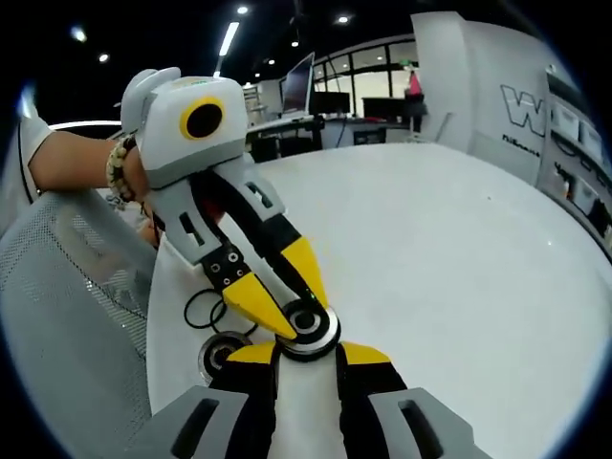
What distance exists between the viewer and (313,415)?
87mm

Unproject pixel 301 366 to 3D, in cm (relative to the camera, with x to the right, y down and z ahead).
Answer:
(-0.5, 8.1, 11.5)

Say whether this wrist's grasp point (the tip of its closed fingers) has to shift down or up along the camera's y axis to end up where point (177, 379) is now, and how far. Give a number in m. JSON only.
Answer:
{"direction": "down", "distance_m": 0.040}

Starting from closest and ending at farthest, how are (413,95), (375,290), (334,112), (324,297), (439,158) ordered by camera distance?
(324,297) < (375,290) < (439,158) < (413,95) < (334,112)

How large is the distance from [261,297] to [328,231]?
143 millimetres

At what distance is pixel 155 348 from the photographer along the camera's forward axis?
119 mm

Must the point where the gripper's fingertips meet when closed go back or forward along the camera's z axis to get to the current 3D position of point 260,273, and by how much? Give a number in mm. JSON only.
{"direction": "forward", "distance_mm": 64}

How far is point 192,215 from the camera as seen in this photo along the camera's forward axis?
0.11 meters

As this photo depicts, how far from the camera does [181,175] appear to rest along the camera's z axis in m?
0.10

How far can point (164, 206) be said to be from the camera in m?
0.10

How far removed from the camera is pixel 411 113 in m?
1.76

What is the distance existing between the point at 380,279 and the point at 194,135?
0.18 metres

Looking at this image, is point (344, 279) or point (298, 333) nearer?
point (298, 333)

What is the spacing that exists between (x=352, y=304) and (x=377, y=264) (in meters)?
0.05

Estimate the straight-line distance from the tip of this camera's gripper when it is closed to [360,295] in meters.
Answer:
0.05

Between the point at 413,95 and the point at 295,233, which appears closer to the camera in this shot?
the point at 295,233

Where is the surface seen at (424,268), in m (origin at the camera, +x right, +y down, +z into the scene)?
(0.113, 0.025, 0.174)

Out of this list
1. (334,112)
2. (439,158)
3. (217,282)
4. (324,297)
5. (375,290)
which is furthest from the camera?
(334,112)

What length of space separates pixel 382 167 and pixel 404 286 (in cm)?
35.5

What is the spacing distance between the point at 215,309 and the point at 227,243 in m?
0.08

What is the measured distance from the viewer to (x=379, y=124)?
1.81m

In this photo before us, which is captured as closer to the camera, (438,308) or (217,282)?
(217,282)

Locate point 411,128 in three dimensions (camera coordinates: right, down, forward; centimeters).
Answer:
(119.8, -132.9, 185.7)

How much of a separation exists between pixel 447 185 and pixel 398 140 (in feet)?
6.69

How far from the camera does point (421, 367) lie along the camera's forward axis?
102 millimetres

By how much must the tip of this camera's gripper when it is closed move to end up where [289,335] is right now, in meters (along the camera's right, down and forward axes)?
(-0.015, -0.008, -0.017)

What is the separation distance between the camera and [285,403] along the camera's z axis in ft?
0.31
